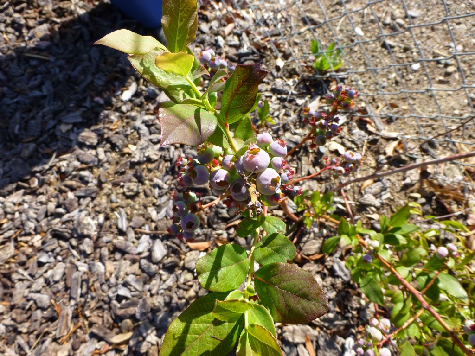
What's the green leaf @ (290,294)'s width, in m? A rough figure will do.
about 0.03 m
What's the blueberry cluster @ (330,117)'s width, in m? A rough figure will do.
about 0.03 m
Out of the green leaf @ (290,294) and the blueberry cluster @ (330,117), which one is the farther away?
the blueberry cluster
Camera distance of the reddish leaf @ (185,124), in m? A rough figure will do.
about 0.16 m
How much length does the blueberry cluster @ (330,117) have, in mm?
about 53 mm
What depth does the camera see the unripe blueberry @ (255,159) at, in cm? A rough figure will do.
about 17 cm
